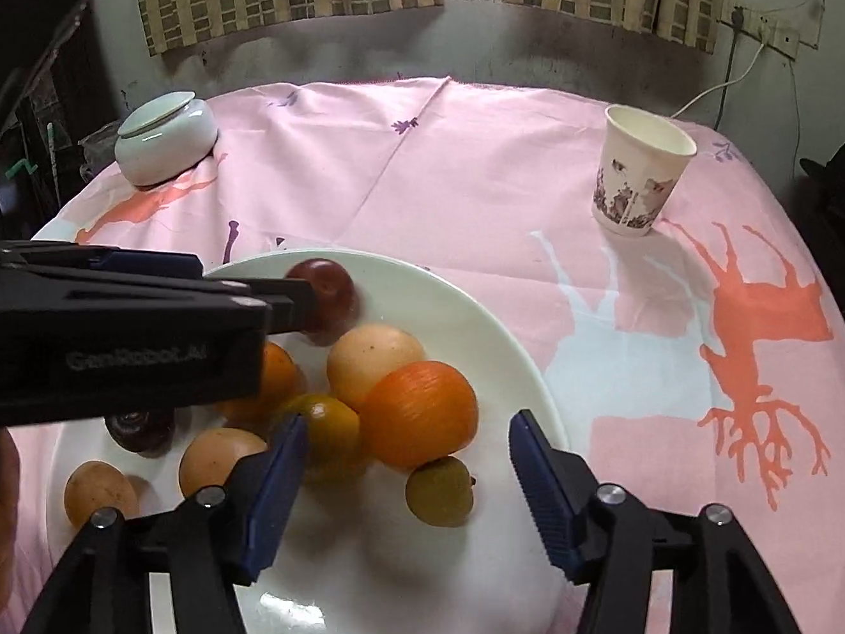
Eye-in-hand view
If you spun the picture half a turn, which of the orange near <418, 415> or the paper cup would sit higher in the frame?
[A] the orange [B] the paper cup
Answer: [A]
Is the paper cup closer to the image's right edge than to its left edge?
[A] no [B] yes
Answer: [B]
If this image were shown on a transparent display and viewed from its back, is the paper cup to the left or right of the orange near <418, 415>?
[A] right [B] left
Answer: [B]
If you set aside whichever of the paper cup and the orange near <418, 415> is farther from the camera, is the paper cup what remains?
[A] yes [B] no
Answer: [B]
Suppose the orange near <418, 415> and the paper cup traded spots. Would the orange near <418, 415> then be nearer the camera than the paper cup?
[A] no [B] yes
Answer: [A]
